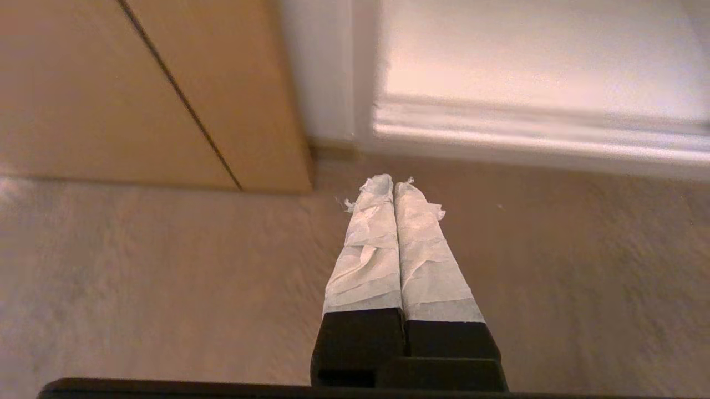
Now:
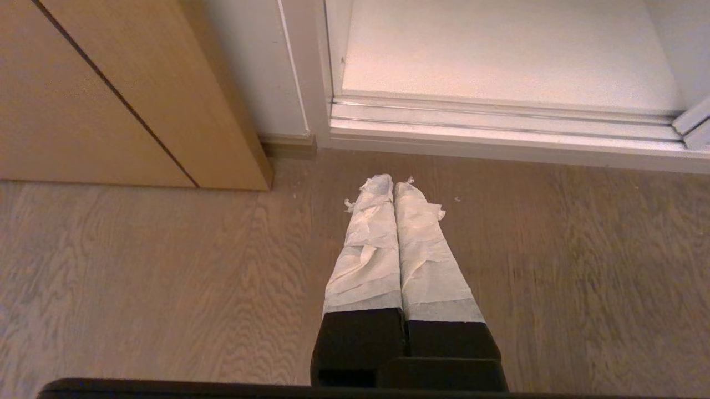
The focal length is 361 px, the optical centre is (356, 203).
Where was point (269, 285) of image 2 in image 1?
[314, 288]
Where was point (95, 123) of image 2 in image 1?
[152, 125]
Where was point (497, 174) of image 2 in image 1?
[539, 181]
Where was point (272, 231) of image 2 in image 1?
[315, 235]
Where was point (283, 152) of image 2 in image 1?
[325, 155]
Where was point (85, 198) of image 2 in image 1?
[127, 198]
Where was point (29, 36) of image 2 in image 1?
[108, 40]
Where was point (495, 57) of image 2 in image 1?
[537, 63]
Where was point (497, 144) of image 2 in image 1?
[541, 151]
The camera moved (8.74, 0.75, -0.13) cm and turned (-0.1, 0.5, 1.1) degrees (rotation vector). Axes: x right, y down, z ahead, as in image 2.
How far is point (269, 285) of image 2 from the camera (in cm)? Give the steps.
Same point in image 1: (314, 288)
Lens distortion: small
Without the rotation = (314, 288) rotated by (0.1, -0.5, -1.1) degrees = (312, 288)
Parallax in x = 312 - 269 = 43 px
Pixels from centre = 312 - 356 = -44 px
Depth = (focal length * move right - pixels from centre * move ahead) / parallax = (361 * 8.74 - (-44) * (-0.13)) / 43 = (3155.14 - 5.72) / 43 = 3149.42 / 43 = 73.2 cm
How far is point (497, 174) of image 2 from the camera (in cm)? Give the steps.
Same point in image 1: (539, 181)
Lens distortion: small
Without the rotation = (539, 181) rotated by (0.1, -0.5, -1.1) degrees = (535, 177)
Parallax in x = 535 - 497 = 38 px
Pixels from centre = 535 - 356 = 179 px
Depth = (focal length * move right - pixels from centre * move ahead) / parallax = (361 * 8.74 - 179 * (-0.13)) / 38 = (3155.14 - (-23.27)) / 38 = 3178.41 / 38 = 83.6 cm
